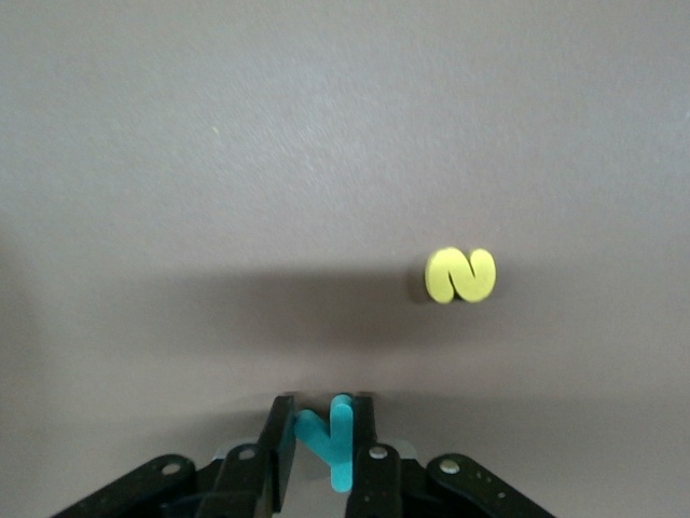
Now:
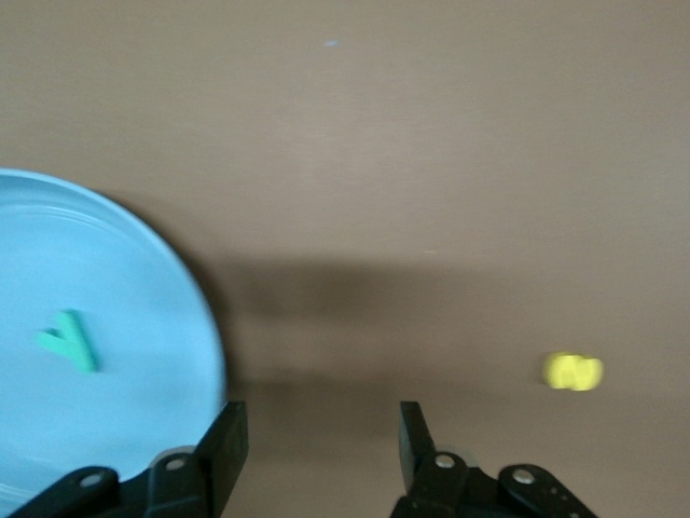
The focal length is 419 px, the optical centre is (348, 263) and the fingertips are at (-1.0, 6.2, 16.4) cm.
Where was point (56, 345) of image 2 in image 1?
out of view
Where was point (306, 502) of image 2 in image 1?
out of view
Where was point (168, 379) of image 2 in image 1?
out of view
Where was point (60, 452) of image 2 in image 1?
out of view
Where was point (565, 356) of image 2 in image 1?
[443, 250]
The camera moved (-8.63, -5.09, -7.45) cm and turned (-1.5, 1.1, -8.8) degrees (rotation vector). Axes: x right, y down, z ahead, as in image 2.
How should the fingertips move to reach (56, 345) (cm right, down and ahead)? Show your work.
In image 1: out of view, so can't triangulate
Depth ≈ 21.9 cm
Right of the camera = (x - centre x) * depth / focal length = (56 - 348) * 21.9 / 419 = -15.3 cm
Down from the camera = (y - centre y) * depth / focal length = (345 - 263) * 21.9 / 419 = 4.3 cm
Offset = (right, down, depth) - fingertips = (-15.3, 4.3, 21.9) - (-1.0, 6.2, 16.4) = (-14.3, -1.9, 5.5) cm
If I closed now, would that point be between the fingertips? no
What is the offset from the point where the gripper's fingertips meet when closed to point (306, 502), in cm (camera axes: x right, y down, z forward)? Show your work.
In image 1: out of view, so can't triangulate
Depth ≈ 23.9 cm
Right of the camera = (x - centre x) * depth / focal length = (306 - 348) * 23.9 / 419 = -2.4 cm
Down from the camera = (y - centre y) * depth / focal length = (502 - 263) * 23.9 / 419 = 13.6 cm
Offset = (right, down, depth) - fingertips = (-2.4, 13.6, 23.9) - (-1.0, 6.2, 16.4) = (-1.4, 7.4, 7.5) cm
If I closed now, would that point be between the fingertips? no
